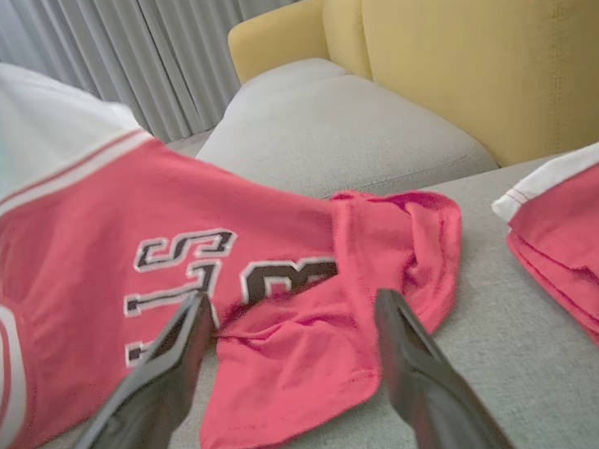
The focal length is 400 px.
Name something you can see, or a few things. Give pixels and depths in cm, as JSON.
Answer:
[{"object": "lifted sleeve", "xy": [23, 125], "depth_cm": 30.0}, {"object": "jersey", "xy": [106, 223], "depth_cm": 27.1}]

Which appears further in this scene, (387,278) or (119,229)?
(119,229)

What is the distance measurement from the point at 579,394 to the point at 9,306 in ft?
1.02

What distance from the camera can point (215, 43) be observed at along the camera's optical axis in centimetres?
338.5

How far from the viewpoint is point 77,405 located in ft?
0.73

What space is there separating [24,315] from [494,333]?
270 mm

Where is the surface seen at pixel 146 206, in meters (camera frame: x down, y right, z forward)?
(-0.012, -0.107, 0.283)

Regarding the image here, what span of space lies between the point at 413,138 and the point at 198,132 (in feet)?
10.70

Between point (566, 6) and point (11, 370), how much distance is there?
0.60 m

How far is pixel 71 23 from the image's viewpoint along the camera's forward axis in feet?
10.70

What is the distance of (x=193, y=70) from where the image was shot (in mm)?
3453

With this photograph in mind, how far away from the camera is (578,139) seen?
0.51 metres

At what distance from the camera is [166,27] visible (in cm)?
331.6

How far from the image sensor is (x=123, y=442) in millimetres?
63

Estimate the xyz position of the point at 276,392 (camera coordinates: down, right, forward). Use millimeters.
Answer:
(87, -12, 199)

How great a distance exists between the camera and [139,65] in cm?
341.3

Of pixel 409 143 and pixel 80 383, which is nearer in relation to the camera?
pixel 80 383

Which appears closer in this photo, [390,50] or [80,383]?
[80,383]
